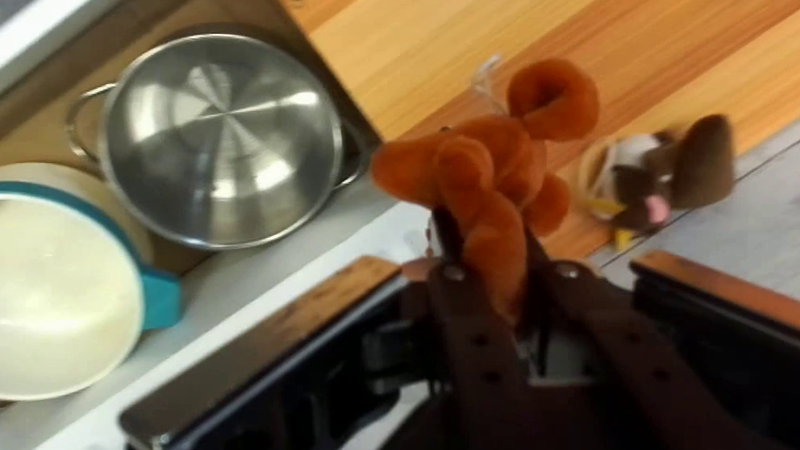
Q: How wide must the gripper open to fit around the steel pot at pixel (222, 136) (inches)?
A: 5 in
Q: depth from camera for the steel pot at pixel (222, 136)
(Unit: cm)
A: 33 cm
